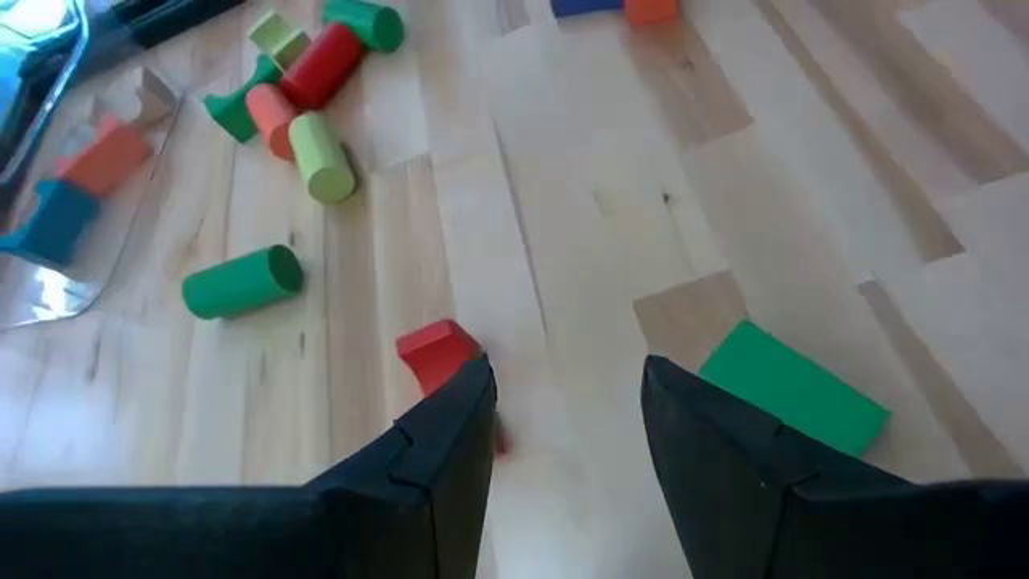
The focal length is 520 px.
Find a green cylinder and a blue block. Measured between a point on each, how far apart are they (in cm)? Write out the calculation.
Green cylinder: pixel (259, 279), depth ~ 29.3 cm
Blue block: pixel (44, 238), depth ~ 38.7 cm
Difference in the image plane ~ 21.4 cm
Depth difference = 38.7 - 29.3 = 9.4 cm
Distance = sqrt(difference in the image plane**2 + depth difference**2) = sqrt(21.4**2 + 9.4**2) = 23.4 cm
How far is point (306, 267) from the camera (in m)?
0.320
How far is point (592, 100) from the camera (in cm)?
30.8
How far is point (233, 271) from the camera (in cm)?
29.7
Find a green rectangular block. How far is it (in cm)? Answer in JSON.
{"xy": [756, 367], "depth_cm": 20.2}
